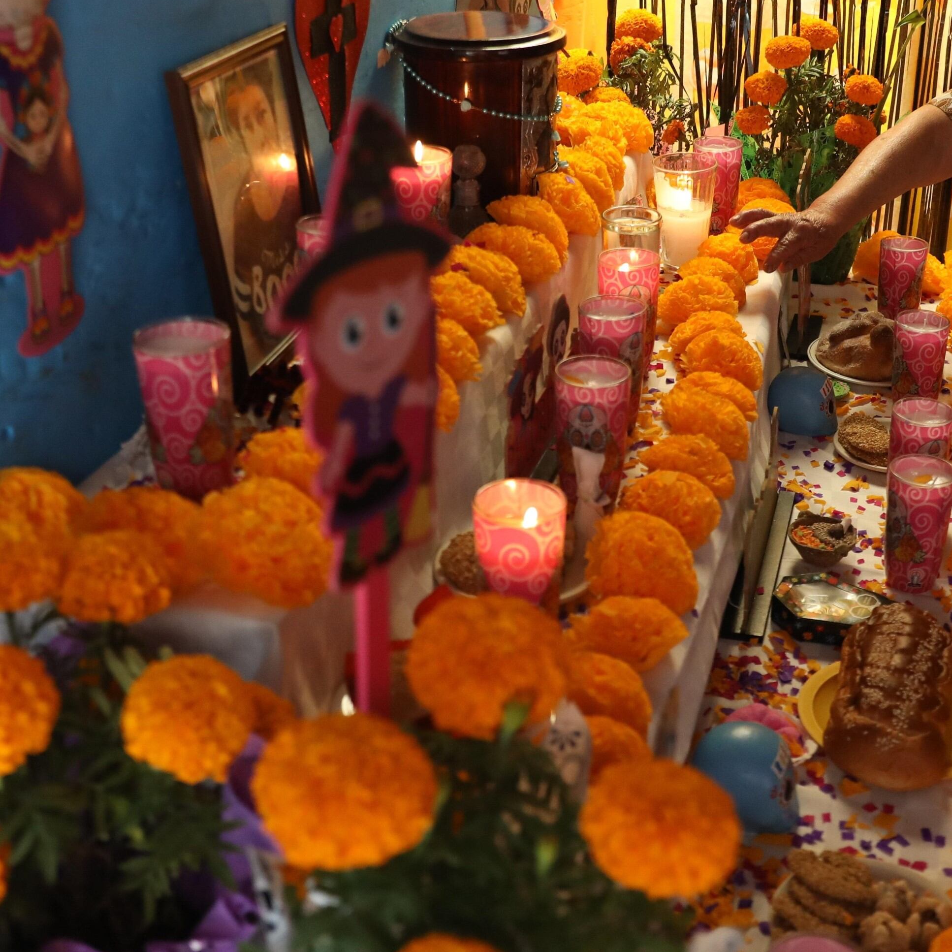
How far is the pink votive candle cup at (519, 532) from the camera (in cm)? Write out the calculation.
Opposite edges: (531, 479), (532, 602)
Real size ≈ 11.9 cm
Size in pixels = √((532 - 531)² + (602 - 479)²) = 123 px
Focal length ≈ 1260 px
Depth = focal length · real size / size in pixels = 1260 · 11.9 / 123 = 121.9 cm
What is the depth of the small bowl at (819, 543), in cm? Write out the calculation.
Opposite edges: (789, 537), (857, 537)
Real size ≈ 9.6 cm
Size in pixels = 857 - 789 = 68 px
Depth = focal length · real size / size in pixels = 1260 · 9.6 / 68 = 177.9 cm
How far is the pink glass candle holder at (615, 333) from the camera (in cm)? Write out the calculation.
Opposite edges: (635, 299), (636, 379)
Real size ≈ 10.3 cm
Size in pixels = √((636 - 635)² + (379 - 299)²) = 80 px
Depth = focal length · real size / size in pixels = 1260 · 10.3 / 80 = 162.2 cm
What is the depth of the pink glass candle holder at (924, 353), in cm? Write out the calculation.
Opposite edges: (922, 309), (921, 397)
Real size ≈ 14.3 cm
Size in pixels = √((922 - 921)² + (397 - 309)²) = 88 px
Depth = focal length · real size / size in pixels = 1260 · 14.3 / 88 = 204.8 cm
